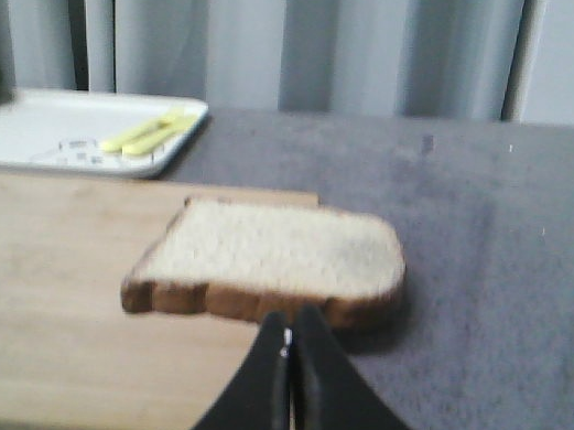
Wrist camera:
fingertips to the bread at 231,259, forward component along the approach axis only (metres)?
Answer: 0.16
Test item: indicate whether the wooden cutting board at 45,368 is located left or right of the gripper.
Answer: left
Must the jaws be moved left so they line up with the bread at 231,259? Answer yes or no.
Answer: Yes
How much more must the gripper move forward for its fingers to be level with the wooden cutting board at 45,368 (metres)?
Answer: 0.09
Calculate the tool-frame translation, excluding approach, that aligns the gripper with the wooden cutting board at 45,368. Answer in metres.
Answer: left: 0.10, down: 0.07
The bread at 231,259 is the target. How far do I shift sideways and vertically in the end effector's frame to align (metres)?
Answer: left: 0.03, down: 0.06
